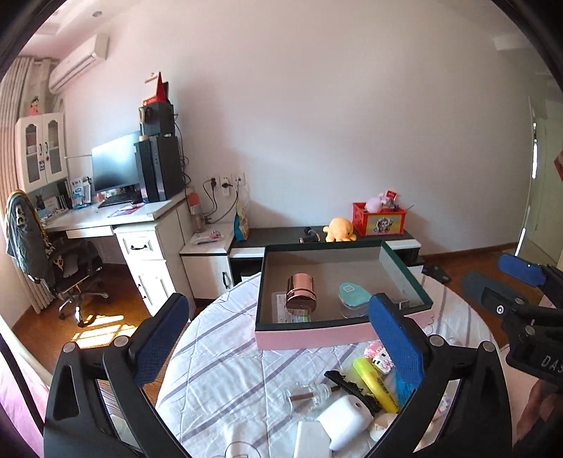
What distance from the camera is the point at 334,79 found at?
1100mm

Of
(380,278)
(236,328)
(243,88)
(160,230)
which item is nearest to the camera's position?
(236,328)

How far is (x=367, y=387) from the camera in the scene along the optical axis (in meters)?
0.206

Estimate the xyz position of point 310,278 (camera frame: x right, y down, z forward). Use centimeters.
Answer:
(5.1, 7.1, 32.4)

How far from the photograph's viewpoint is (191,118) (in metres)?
1.198

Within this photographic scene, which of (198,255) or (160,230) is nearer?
(160,230)

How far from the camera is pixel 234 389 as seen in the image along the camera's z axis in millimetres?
222

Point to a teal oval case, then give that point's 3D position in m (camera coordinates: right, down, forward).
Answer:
(353, 294), at (0.128, 0.103, 0.334)

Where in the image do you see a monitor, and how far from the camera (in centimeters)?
(116, 165), 114.8 centimeters

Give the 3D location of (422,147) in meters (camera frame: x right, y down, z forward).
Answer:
(1.067, -0.620, 1.239)

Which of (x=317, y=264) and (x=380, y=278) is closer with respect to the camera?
(x=380, y=278)

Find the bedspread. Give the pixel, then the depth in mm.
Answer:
(225,363), 262 mm

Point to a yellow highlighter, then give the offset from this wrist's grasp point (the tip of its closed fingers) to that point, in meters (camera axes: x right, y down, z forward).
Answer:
[374,382], offset (0.123, 0.152, 0.072)

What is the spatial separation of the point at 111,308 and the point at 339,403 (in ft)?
5.823

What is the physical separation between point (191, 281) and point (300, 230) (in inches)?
30.52

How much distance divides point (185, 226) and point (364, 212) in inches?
43.12

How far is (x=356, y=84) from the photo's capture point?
1.105m

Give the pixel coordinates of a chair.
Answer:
[42, 246]

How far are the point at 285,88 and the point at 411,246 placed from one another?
1.245m

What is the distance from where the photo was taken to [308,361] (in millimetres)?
263

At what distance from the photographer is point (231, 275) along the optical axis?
120.6cm

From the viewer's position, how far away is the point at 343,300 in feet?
1.062

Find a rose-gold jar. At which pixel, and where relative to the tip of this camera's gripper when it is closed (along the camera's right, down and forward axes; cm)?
(301, 290), offset (3.5, 4.9, 17.1)
